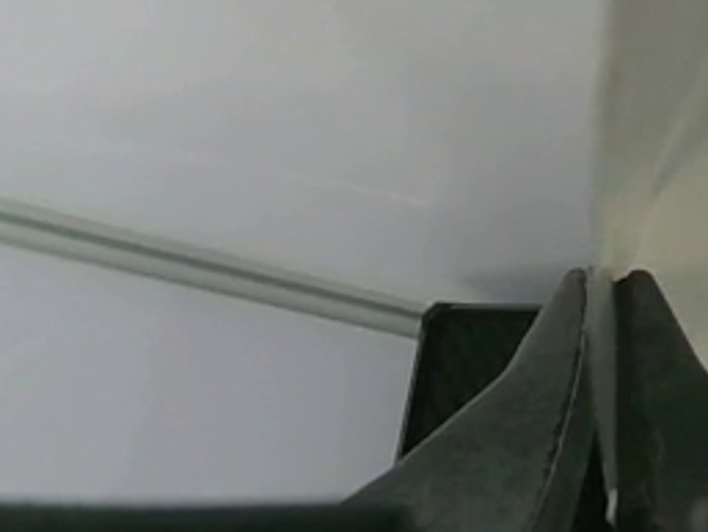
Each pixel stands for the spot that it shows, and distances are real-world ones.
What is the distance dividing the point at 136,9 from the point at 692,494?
748 millimetres

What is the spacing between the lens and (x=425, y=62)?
0.770m

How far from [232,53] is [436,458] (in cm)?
74.3

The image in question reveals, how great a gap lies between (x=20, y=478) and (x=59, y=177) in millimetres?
247

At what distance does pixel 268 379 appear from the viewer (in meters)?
1.142

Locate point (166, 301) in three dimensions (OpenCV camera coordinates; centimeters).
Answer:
(-16.1, 3.0, 114.3)

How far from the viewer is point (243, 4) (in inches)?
29.73

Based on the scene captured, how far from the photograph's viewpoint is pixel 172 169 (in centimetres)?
99.8

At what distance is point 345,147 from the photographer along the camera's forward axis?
90.1cm

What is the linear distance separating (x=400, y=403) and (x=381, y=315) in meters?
0.085

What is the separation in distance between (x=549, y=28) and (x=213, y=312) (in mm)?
534

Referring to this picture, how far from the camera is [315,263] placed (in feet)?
3.693

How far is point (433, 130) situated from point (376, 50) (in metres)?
0.103

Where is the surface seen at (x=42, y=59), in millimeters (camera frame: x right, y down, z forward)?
(-208, -144, 872)

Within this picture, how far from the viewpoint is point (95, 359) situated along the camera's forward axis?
1.114 metres

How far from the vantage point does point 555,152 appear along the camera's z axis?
2.795ft

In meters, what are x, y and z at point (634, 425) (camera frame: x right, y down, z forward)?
(0.022, 0.012, 0.091)

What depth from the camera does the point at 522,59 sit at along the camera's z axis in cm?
74.7
